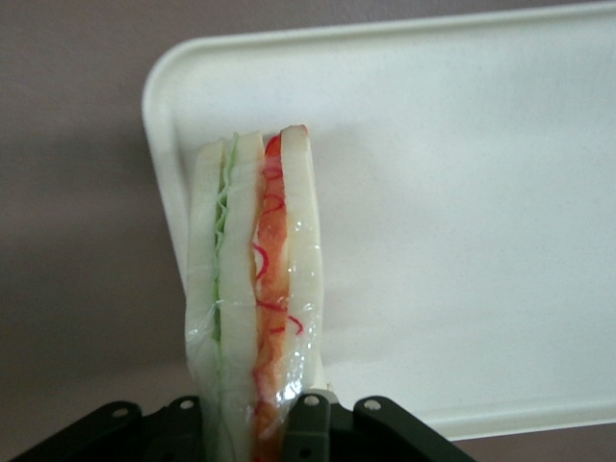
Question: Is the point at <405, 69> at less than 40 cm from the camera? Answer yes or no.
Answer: Yes

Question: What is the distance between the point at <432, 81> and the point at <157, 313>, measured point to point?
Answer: 20.7 cm

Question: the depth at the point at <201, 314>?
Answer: 13.2 cm

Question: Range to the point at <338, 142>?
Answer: 19.8 cm

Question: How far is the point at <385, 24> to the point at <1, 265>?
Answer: 24.8 cm

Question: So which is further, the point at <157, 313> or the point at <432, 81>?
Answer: The point at <157, 313>

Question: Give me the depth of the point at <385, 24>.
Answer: 18.0 cm

